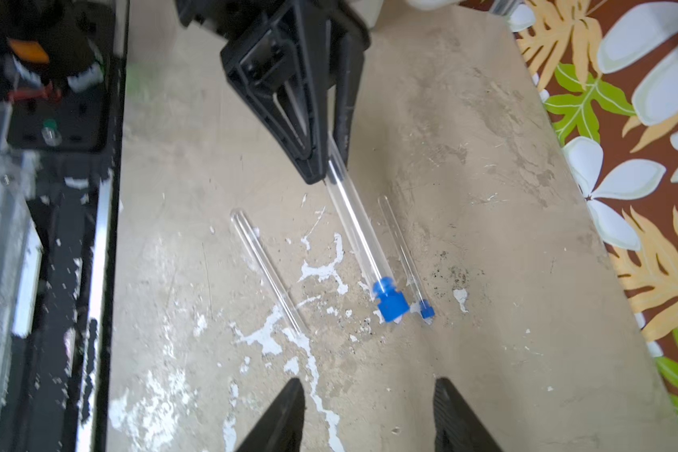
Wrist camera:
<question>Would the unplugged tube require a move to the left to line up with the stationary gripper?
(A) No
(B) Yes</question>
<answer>A</answer>
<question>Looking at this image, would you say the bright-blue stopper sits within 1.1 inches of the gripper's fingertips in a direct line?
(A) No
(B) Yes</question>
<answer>A</answer>
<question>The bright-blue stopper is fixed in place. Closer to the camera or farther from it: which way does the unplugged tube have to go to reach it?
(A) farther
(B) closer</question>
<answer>B</answer>
